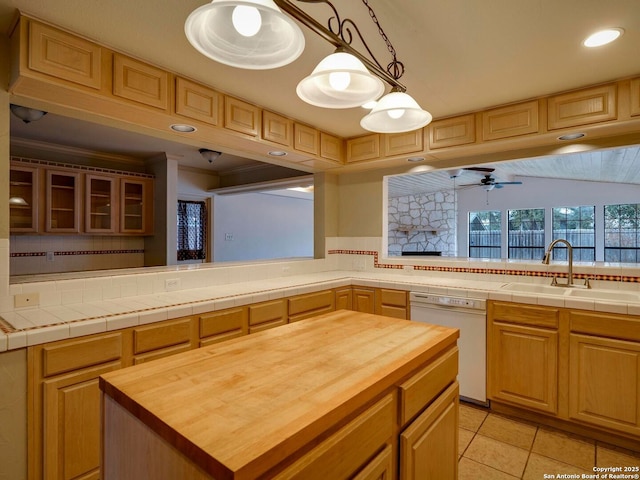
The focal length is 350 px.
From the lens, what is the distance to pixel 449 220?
8.66 m

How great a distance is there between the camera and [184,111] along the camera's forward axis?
2262 millimetres

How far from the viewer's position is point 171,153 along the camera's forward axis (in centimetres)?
491

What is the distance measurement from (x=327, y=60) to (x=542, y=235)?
8.50m

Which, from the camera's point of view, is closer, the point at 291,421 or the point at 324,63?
the point at 291,421

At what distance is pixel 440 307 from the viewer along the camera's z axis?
2.82m

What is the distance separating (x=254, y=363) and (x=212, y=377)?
0.50 ft

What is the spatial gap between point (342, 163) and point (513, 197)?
6454mm

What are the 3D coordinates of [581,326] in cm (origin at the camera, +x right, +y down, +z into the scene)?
(167, 55, 222)

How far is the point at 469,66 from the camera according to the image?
2193 millimetres

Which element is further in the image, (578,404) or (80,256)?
(80,256)

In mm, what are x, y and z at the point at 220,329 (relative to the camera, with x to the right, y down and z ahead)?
(-654, 589, 2289)

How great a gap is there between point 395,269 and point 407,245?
493cm

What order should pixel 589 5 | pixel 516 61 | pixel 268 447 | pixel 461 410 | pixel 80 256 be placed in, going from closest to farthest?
pixel 268 447 < pixel 589 5 < pixel 516 61 < pixel 461 410 < pixel 80 256

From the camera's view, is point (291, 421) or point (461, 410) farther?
point (461, 410)

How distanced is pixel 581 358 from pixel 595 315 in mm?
294

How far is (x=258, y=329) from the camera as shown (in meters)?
2.54

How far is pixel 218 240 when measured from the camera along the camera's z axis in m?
6.41

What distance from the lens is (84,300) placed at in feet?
7.14

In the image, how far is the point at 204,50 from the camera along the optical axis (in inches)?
42.0

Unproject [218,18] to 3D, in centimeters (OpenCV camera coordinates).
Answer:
(-31, -67, 105)

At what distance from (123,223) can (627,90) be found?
552cm

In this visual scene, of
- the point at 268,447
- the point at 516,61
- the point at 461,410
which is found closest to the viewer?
the point at 268,447
